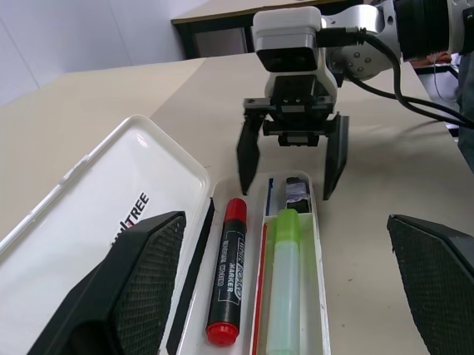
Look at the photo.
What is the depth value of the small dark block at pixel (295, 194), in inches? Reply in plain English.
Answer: Measured from the camera, the small dark block at pixel (295, 194) is 10.8 inches away.
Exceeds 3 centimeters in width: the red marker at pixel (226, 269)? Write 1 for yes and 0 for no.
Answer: 0
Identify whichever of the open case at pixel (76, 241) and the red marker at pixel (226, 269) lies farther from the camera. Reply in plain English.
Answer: Out of the open case at pixel (76, 241) and the red marker at pixel (226, 269), the one further from the camera is the red marker.
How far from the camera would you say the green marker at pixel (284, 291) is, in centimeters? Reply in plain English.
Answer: From where the picture was taken, the green marker at pixel (284, 291) is about 19.4 centimeters away.
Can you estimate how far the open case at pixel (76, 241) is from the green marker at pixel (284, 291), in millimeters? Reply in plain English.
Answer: Measured point to point, the green marker at pixel (284, 291) and the open case at pixel (76, 241) are 119 millimeters apart.
